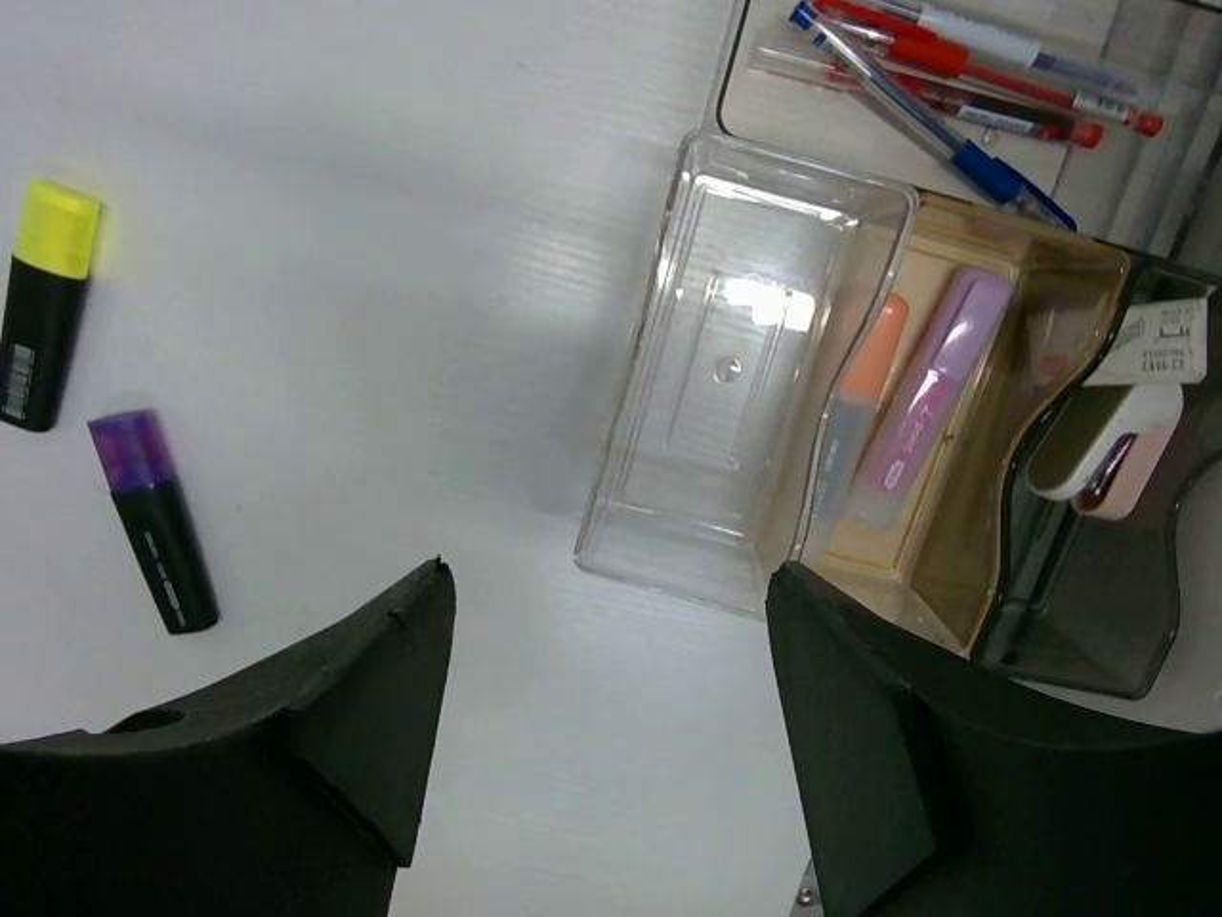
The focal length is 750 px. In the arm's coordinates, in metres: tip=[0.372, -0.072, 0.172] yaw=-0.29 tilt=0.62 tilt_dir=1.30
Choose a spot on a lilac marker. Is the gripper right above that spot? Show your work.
Lilac marker: pixel (128, 440)
Going straight down, the gripper lands at: (621, 415)
Gap right in the picture ≈ -0.214 m
Gap up in the picture ≈ -0.007 m
Picture right, in the arm's axes = (cos(yaw), sin(yaw)) = (cos(-0.29), sin(-0.29)) = (0.958, -0.286)
Picture up, in the arm's axes = (-sin(yaw), cos(yaw)) = (0.286, 0.958)
Move = gap right * picture right + gap up * picture up = -0.214 * (0.958, -0.286) + (-0.007) * (0.286, 0.958) = (-0.207, 0.054) m
Target = tip + move = (0.372, -0.072) + (-0.207, 0.054) = (0.165, -0.018) m
Distance to move = sqrt((-0.207)^2 + 0.054^2) = 0.214 m
Lined up (within 0.02 m)? 0.214 >= 0.02, so no
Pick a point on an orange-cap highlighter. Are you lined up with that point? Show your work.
Orange-cap highlighter: pixel (854, 402)
Going straight down, the gripper lands at: (621, 415)
Gap right in the picture ≈ 0.097 m
Gap up in the picture ≈ 0.008 m
Picture right, in the arm's axes = (cos(yaw), sin(yaw)) = (cos(-0.29), sin(-0.29)) = (0.958, -0.286)
Picture up, in the arm's axes = (-sin(yaw), cos(yaw)) = (0.286, 0.958)
Move = gap right * picture right + gap up * picture up = 0.097 * (0.958, -0.286) + 0.008 * (0.286, 0.958) = (0.095, -0.020) m
Target = tip + move = (0.372, -0.072) + (0.095, -0.020) = (0.467, -0.092) m
Distance to move = sqrt(0.095^2 + (-0.020)^2) = 0.097 m
Lined up (within 0.02 m)? 0.097 >= 0.02, so no
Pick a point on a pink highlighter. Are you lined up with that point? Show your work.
Pink highlighter: pixel (969, 314)
Going straight down, the gripper lands at: (621, 415)
Gap right in the picture ≈ 0.141 m
Gap up in the picture ≈ 0.044 m
Picture right, in the arm's axes = (cos(yaw), sin(yaw)) = (cos(-0.29), sin(-0.29)) = (0.958, -0.286)
Picture up, in the arm's axes = (-sin(yaw), cos(yaw)) = (0.286, 0.958)
Move = gap right * picture right + gap up * picture up = 0.141 * (0.958, -0.286) + 0.044 * (0.286, 0.958) = (0.148, 0.002) m
Target = tip + move = (0.372, -0.072) + (0.148, 0.002) = (0.520, -0.070) m
Distance to move = sqrt(0.148^2 + 0.002^2) = 0.148 m
Lined up (within 0.02 m)? 0.148 >= 0.02, so no
